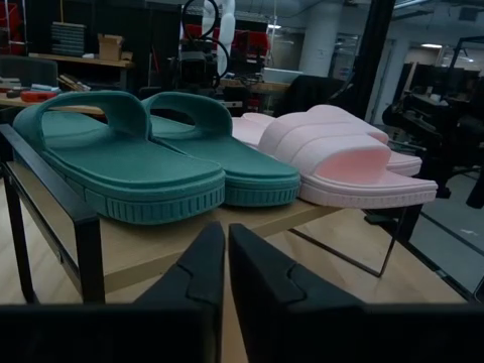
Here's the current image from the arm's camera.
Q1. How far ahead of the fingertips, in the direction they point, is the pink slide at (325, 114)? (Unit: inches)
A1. Roughly 10.1 inches

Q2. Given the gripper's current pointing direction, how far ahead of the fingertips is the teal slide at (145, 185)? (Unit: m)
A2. Roughly 0.080 metres

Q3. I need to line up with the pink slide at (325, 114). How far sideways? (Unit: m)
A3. Right: 0.127 metres

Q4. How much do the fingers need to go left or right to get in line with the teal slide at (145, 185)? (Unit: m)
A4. Left: 0.039 metres

